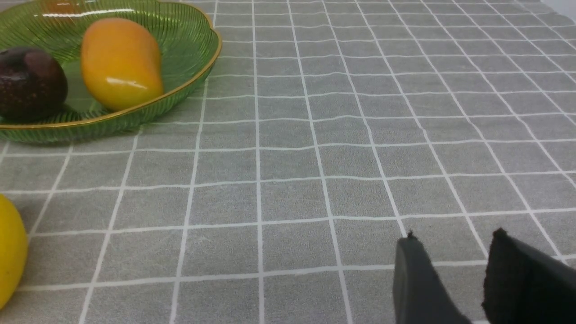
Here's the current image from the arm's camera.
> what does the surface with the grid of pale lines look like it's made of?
It looks like gray fabric, probably a woven tablecloth.
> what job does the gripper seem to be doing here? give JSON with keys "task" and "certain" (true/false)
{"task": "moving produce-like items to or from a green dish", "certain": false}
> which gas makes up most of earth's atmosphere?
nitrogen
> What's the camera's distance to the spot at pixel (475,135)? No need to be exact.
37 cm
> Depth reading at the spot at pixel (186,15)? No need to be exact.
45 cm
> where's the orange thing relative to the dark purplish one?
to its right, in the same dish
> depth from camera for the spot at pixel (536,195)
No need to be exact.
32 cm
